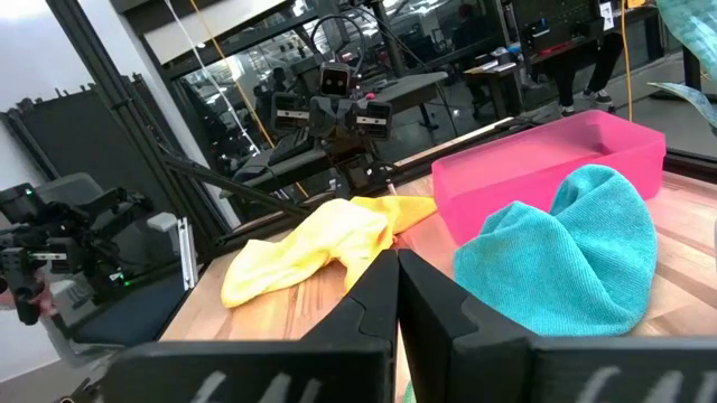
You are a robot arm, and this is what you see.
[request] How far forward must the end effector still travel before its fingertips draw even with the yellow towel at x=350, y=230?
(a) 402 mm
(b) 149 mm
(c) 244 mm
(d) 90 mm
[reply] (a)
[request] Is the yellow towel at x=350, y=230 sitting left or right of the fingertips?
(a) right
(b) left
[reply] (b)
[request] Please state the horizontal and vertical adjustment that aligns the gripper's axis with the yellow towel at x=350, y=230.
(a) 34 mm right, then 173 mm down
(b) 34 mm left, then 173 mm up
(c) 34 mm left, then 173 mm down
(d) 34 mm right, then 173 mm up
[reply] (c)
